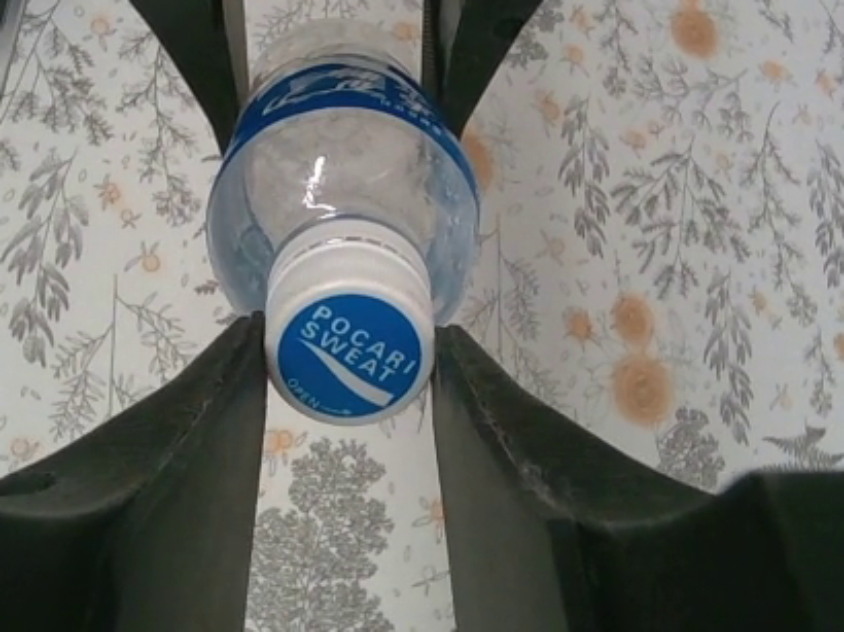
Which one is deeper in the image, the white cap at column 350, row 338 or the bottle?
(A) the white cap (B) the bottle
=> (B) the bottle
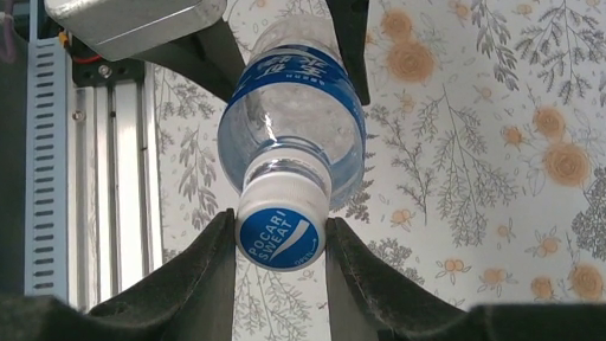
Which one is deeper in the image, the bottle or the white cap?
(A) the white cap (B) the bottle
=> (B) the bottle
